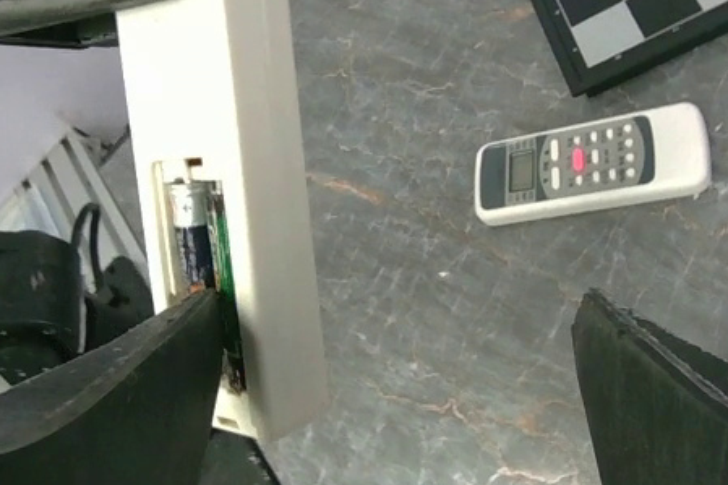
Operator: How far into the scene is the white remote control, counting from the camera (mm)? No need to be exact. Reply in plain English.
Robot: Its depth is about 389mm.
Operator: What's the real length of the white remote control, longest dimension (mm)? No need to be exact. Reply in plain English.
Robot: Somewhere around 132mm.
